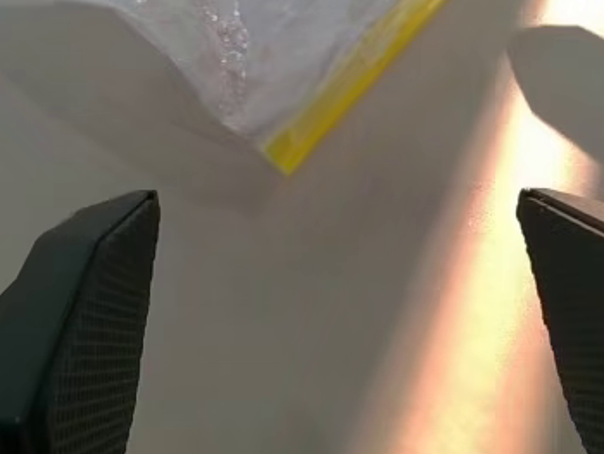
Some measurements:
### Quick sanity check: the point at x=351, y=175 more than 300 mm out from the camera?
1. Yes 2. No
2. No

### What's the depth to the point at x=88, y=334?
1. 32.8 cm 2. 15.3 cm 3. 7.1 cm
3. 7.1 cm

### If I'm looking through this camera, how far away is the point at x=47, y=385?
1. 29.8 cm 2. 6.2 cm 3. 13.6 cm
2. 6.2 cm

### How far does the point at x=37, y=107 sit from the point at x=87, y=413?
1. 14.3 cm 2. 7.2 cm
1. 14.3 cm

